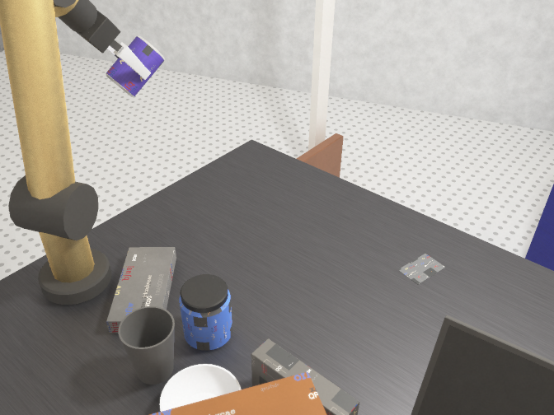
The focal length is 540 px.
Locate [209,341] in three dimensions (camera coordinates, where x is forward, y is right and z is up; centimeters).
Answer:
(92.3, -11.6, -23.1)

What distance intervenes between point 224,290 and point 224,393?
166mm

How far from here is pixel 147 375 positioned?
2.848 feet

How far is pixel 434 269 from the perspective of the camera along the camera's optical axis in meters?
1.11

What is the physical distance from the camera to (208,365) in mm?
872

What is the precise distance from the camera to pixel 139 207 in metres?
1.28

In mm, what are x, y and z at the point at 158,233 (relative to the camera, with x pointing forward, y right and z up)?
(1202, -266, -59)

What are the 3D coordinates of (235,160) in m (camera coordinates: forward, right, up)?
(1.455, -0.114, 0.129)

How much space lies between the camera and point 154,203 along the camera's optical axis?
4.238 ft

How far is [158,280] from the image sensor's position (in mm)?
1038

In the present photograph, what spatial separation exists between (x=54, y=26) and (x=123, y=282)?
47.5cm

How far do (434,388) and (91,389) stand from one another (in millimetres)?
545

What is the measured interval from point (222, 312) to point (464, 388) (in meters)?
0.39

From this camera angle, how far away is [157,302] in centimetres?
99.1

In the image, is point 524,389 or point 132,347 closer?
point 524,389

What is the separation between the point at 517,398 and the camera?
722mm

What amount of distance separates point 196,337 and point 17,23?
0.57m

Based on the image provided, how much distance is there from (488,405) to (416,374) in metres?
0.17

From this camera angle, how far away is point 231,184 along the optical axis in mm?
1363
